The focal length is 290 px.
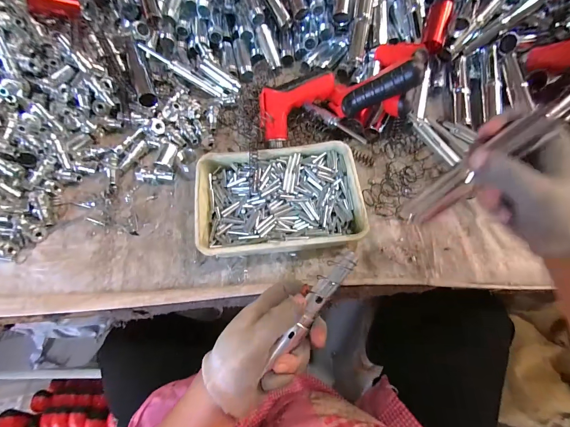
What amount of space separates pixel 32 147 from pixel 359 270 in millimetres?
454

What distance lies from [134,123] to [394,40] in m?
0.434

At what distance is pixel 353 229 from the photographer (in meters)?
0.355

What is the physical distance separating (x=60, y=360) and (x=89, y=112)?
2.677 ft

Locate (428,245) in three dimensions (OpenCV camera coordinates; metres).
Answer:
(0.179, 0.040, 0.356)

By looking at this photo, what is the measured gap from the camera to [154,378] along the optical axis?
19.78 inches

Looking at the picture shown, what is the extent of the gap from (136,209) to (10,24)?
0.321m

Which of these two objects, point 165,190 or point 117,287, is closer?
point 117,287

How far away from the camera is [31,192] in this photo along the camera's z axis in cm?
37.7

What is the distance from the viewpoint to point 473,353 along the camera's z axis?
0.461 m

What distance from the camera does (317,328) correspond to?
0.259 meters

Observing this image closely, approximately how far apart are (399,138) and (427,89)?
87mm

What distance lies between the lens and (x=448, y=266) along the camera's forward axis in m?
0.344

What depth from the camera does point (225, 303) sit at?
0.341m

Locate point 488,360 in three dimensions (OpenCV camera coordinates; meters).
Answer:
(0.310, 0.224, 0.434)

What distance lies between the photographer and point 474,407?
1.449ft

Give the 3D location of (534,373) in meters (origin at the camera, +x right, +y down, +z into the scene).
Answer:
(0.412, 0.264, 0.471)

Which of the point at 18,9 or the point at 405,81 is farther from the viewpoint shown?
the point at 18,9

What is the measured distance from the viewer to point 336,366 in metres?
0.814

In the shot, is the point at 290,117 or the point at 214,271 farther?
the point at 290,117

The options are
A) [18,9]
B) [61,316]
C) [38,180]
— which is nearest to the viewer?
[61,316]

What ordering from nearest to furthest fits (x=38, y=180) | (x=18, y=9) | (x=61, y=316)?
(x=61, y=316) → (x=38, y=180) → (x=18, y=9)

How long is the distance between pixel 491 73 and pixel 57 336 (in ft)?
3.912
